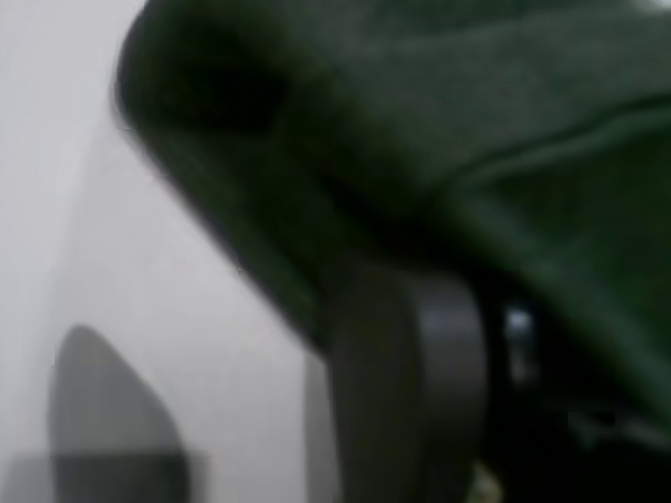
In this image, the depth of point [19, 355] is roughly 12.6 cm.
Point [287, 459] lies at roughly 11.7 cm from the camera.
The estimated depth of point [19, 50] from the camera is 13.5 cm.
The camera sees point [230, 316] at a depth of 12.2 cm.
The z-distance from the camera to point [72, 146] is 13.1 cm.
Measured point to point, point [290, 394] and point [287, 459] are 1.0 cm apart.
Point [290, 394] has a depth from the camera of 11.8 cm.
